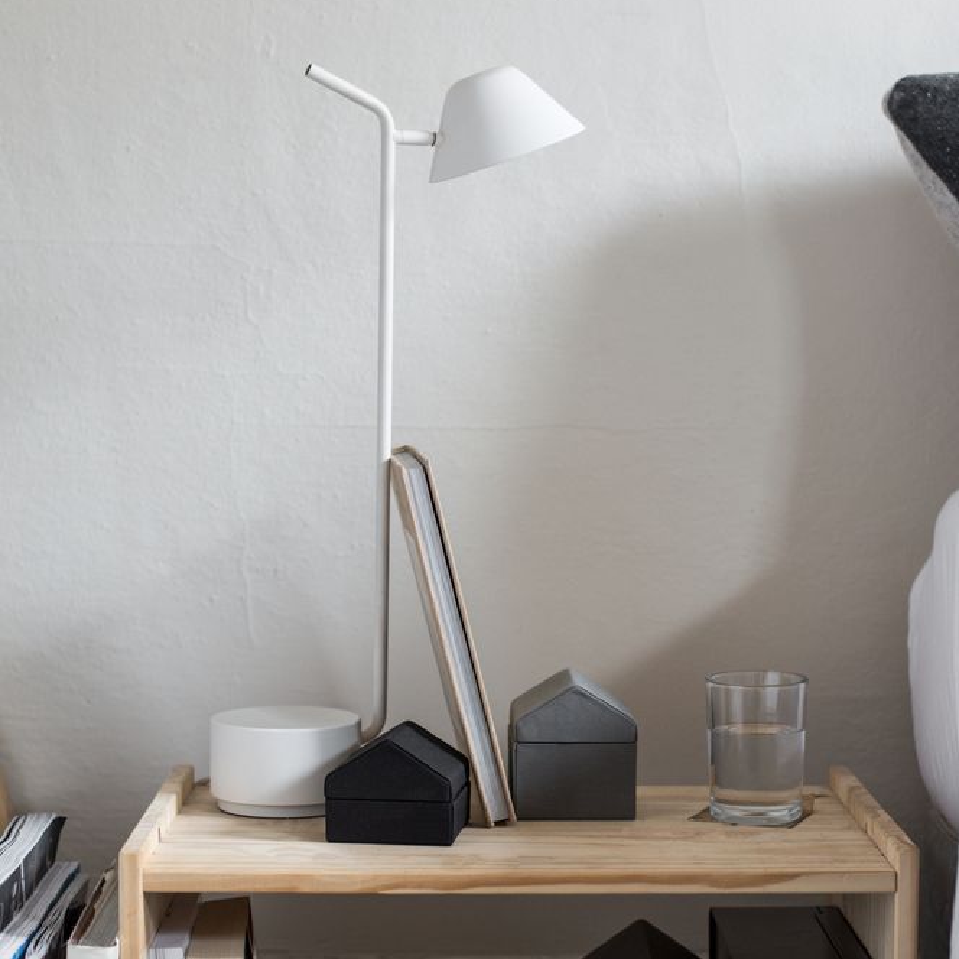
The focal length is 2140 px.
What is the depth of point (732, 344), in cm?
137.7
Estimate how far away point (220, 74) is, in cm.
134.7
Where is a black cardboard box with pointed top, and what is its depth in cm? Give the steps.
Position in the image: (399, 792)
Opposite edges: (325, 809), (468, 774)
Apparent size = √((468 − 325)² + (809 − 774)²) = 147 px
Real size ≈ 8.2 cm
Distance = focal length × real size / apparent size = 2140 × 8.2 / 147 = 119.4 cm
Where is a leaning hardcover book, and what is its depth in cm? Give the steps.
Position in the image: (449, 633)
Opposite edges: (403, 448), (498, 821)
Apparent size = √((498 − 403)² + (821 − 448)²) = 385 px
Real size ≈ 21.8 cm
Distance = focal length × real size / apparent size = 2140 × 21.8 / 385 = 121.2 cm
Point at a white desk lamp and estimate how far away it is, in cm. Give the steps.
Position in the image: (298, 734)
Opposite edges: (269, 815), (488, 70)
Apparent size = √((488 − 269)² + (815 − 70)²) = 777 px
Real size ≈ 44.3 cm
Distance = focal length × real size / apparent size = 2140 × 44.3 / 777 = 122.0 cm
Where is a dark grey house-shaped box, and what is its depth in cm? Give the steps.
Position in the image: (572, 753)
Opposite edges: (553, 675), (588, 821)
Apparent size = √((588 − 553)² + (821 − 675)²) = 150 px
Real size ≈ 8.6 cm
Distance = focal length × real size / apparent size = 2140 × 8.6 / 150 = 122.7 cm
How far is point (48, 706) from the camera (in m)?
1.375
